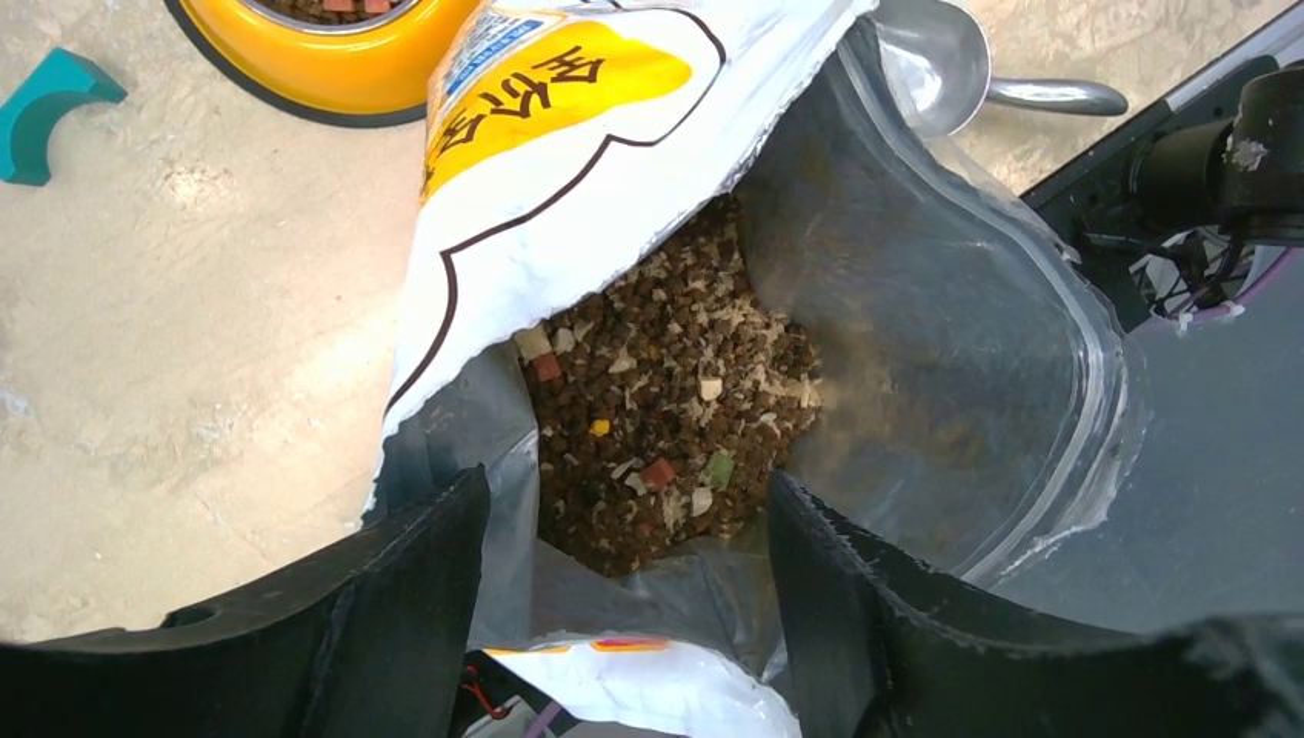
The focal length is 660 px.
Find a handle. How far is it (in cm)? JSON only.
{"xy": [1057, 96], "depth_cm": 39.2}
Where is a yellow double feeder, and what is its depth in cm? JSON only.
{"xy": [342, 76], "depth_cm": 35.7}
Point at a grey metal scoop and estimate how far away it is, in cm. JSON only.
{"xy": [943, 83], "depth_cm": 41.1}
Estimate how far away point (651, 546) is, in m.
0.311
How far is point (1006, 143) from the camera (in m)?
0.435
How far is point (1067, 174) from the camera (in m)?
0.439
